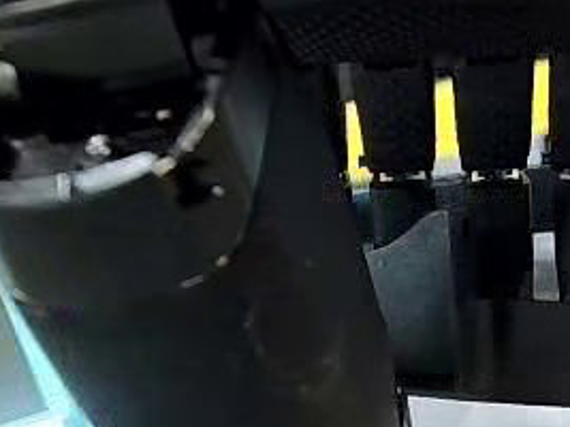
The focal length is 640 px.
Depth-wise, of the surface at column 494, row 383 and the surface at column 383, row 389, the nearer is the surface at column 383, row 389.
The actual distance between the surface at column 494, row 383 and the surface at column 342, row 244 is close to 1.9 in.
The estimated depth of the surface at column 133, row 50 from the camera is 2.2 in.
The photo places the surface at column 336, row 199 at a depth of 2.6 in.
From the lens, the surface at column 342, row 244 is about 2.6 in away.
